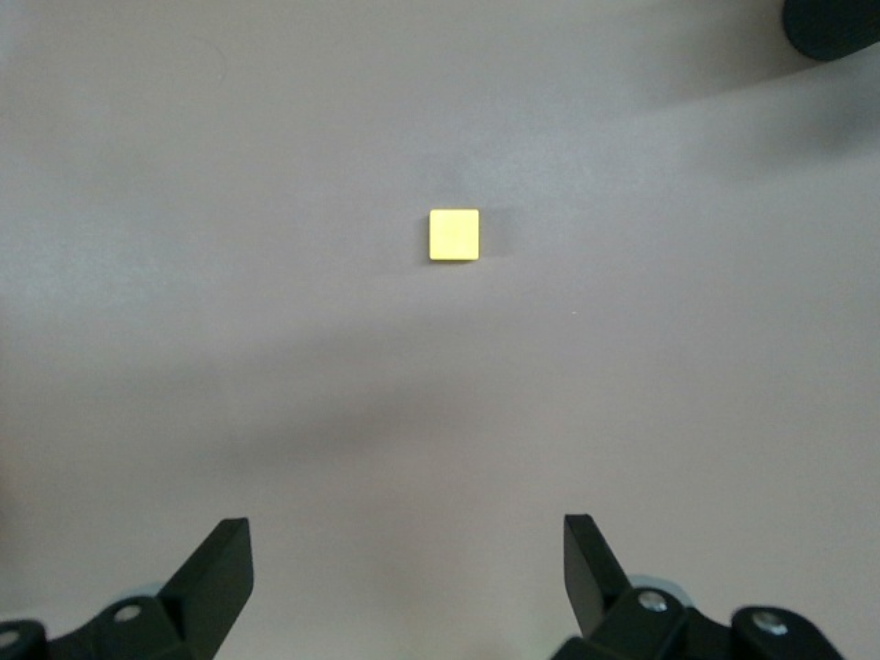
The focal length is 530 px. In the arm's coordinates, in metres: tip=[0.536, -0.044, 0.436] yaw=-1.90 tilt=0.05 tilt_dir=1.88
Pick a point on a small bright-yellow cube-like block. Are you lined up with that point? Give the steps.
Small bright-yellow cube-like block: at (454, 239)
Going straight down, the gripper lands at: (447, 327)
Offset right in the picture ≈ 0.010 m
Offset up in the picture ≈ 0.095 m
Picture right, in the arm's axes = (cos(yaw), sin(yaw)) = (cos(-1.90), sin(-1.90)) = (-0.323, -0.946)
Picture up, in the arm's axes = (-sin(yaw), cos(yaw)) = (0.946, -0.323)
Move = offset right × picture right + offset up × picture up = 0.010 × (-0.323, -0.946) + 0.095 × (0.946, -0.323) = (0.087, -0.040) m
Goal = tip + move = (0.536, -0.044) + (0.087, -0.040) = (0.623, -0.084) m
Length of the move = √(0.087² + (-0.040)²) = 0.096 m
Lined up (within 0.02 m)? 0.096 ≥ 0.02, so no
